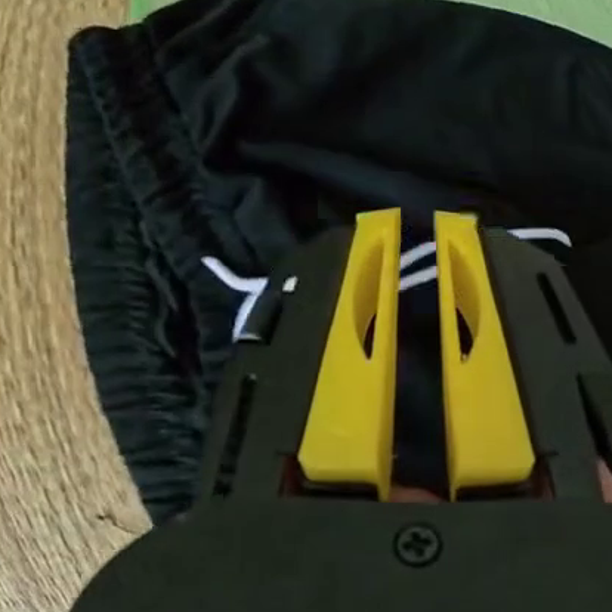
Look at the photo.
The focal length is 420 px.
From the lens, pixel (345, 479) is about 6.9 centimetres away.
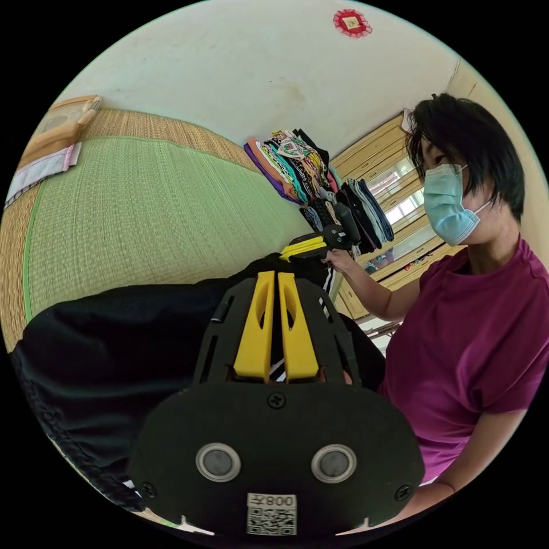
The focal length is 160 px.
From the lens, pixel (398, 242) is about 181.7 centimetres away.
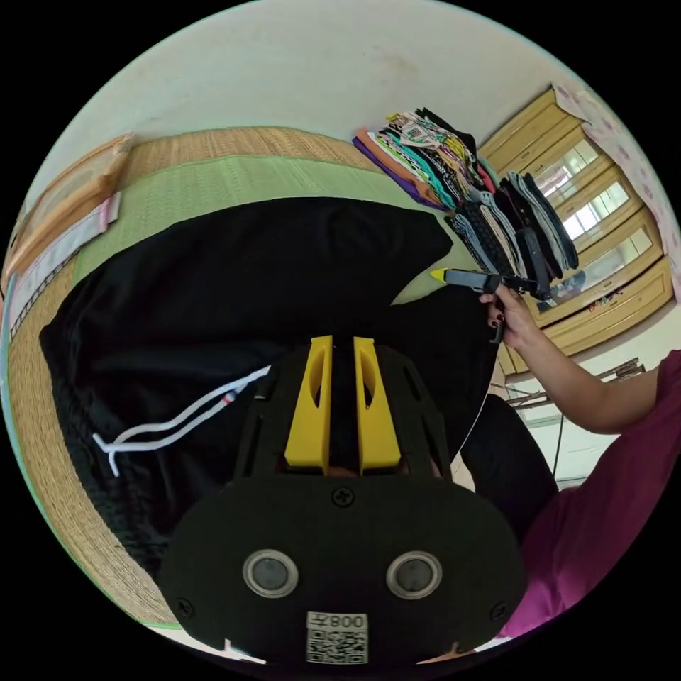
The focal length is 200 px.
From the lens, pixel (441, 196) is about 72.2 centimetres away.
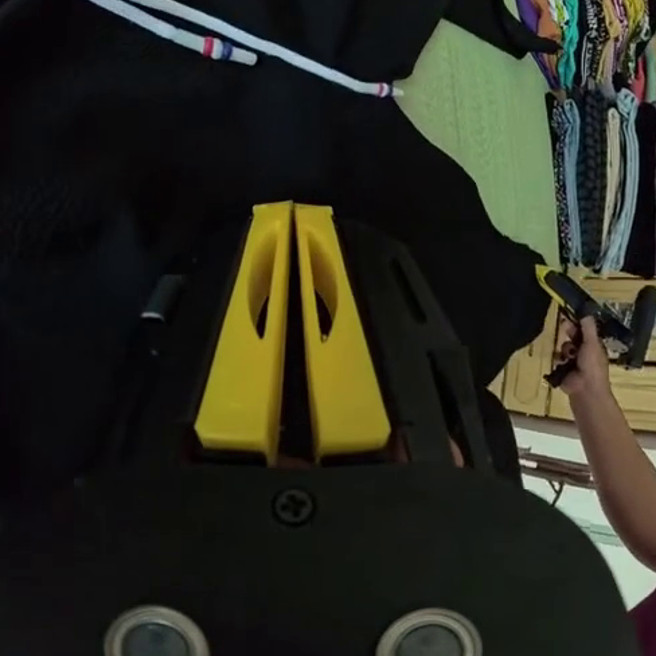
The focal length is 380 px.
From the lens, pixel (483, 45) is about 48.5 centimetres away.
